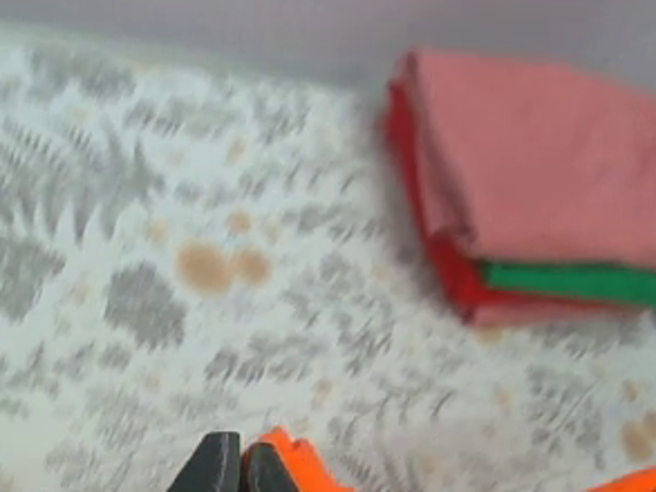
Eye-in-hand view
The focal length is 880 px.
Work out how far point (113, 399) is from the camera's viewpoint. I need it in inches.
Looks like 20.2 in.
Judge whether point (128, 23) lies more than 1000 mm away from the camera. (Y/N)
N
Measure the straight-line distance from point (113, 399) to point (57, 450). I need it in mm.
I get 50 mm.
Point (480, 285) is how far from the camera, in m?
0.697 m or so.
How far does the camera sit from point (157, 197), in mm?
Close to 618 mm.
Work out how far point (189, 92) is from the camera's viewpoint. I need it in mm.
Depth: 692 mm.
